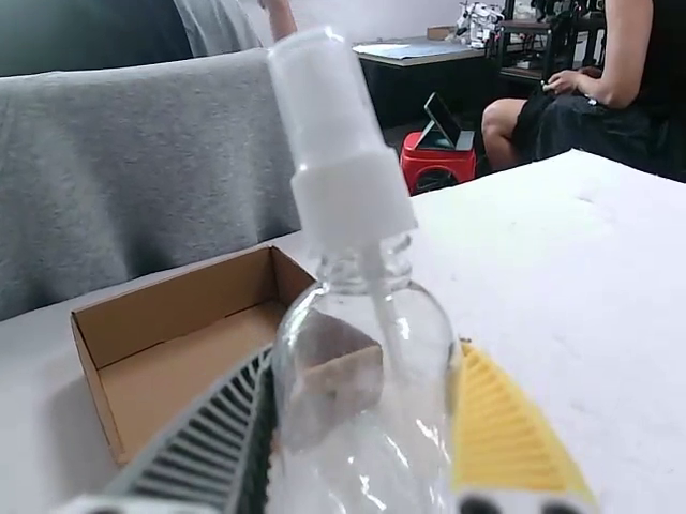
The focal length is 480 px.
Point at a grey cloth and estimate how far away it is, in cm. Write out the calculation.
Pixel: (129, 161)
Opposite edges: (126, 68), (150, 272)
Apparent size = √((150 - 126)² + (272 - 68)²) = 205 px
Physical size ≈ 19.4 cm
Distance from the camera = focal length · physical size / apparent size = 480 · 19.4 / 205 = 45.4 cm
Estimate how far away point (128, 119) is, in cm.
42.1
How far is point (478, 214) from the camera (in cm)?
55.2
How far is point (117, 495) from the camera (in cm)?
7.4
